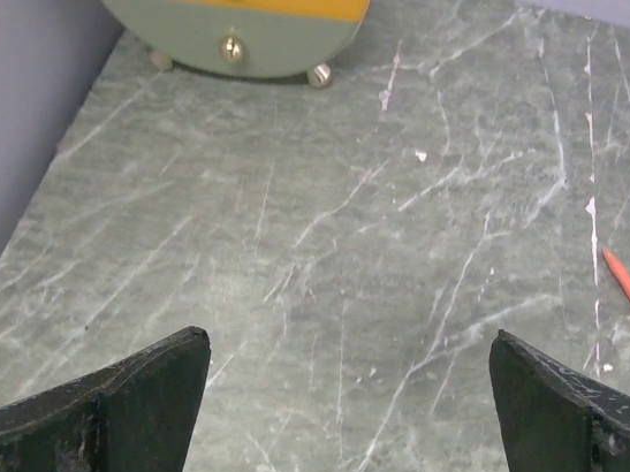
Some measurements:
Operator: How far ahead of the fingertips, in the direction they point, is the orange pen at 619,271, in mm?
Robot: 217 millimetres.
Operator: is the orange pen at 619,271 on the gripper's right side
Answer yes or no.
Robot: Yes.
